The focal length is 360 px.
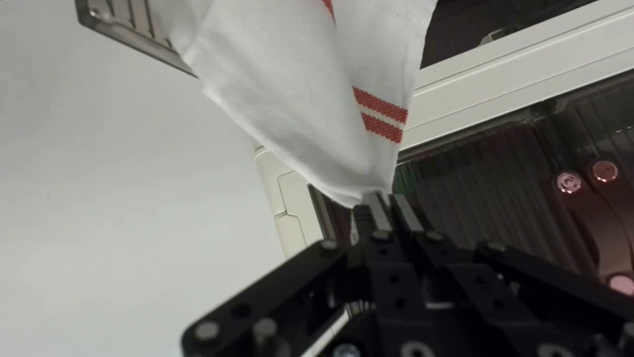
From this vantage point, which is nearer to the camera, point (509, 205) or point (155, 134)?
point (155, 134)

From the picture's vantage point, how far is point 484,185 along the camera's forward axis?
44.98 inches

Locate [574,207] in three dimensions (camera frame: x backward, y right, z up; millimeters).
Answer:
(-1074, 759, -82)

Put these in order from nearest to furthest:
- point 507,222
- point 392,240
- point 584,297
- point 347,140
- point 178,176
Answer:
point 584,297 → point 392,240 → point 347,140 → point 178,176 → point 507,222

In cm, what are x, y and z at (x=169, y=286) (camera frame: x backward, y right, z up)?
(-57.8, -23.5, -16.9)

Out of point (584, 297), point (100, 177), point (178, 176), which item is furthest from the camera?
point (178, 176)

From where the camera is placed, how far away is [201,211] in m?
0.668

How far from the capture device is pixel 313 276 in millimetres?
103

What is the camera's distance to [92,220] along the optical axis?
0.539m

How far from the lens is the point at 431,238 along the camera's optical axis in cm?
12.6

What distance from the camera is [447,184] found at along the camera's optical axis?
3.835 feet

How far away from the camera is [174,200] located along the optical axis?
2.100 feet

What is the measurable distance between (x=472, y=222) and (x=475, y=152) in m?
0.236

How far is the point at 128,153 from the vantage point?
0.617 metres

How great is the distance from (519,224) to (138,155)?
1033mm

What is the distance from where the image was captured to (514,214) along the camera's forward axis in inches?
43.13

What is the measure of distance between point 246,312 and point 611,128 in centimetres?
134.0

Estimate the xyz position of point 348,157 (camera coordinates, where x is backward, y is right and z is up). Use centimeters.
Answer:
(-18.3, 1.6, 1.1)

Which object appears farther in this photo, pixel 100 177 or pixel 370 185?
pixel 100 177

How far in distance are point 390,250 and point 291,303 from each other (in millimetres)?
40

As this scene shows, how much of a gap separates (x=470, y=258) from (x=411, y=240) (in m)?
0.020

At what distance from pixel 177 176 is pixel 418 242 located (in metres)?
0.611

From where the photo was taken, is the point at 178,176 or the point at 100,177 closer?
the point at 100,177
